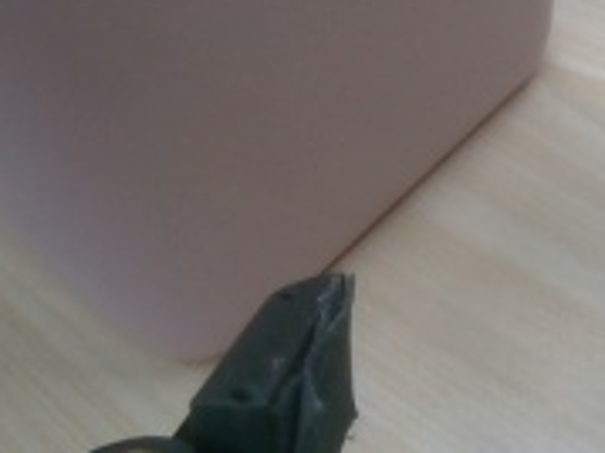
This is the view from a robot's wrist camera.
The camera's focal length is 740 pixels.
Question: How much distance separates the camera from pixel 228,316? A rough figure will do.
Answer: 0.17 m

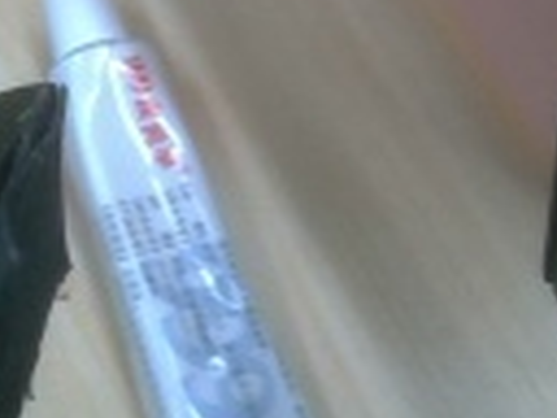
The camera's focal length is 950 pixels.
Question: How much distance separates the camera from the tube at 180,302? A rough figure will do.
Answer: 0.16 m

